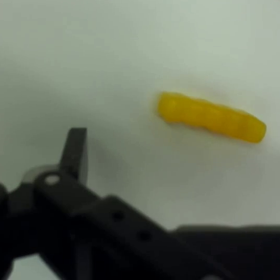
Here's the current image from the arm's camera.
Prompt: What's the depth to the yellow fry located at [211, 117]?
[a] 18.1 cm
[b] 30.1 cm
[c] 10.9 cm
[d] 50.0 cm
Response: a

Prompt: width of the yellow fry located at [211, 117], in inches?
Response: 0.5 in.

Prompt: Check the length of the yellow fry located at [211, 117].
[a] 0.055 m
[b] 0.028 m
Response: a

